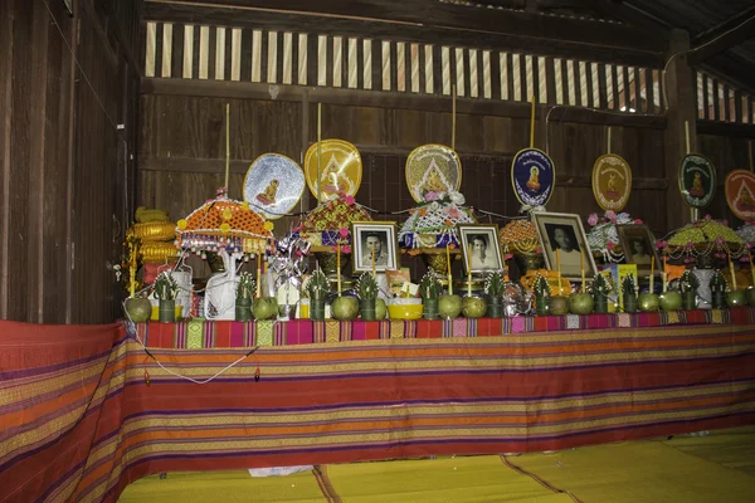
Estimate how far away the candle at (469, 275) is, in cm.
354.2
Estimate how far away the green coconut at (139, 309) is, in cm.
271.5
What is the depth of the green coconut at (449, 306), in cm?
313.3
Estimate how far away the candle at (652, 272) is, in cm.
412.1
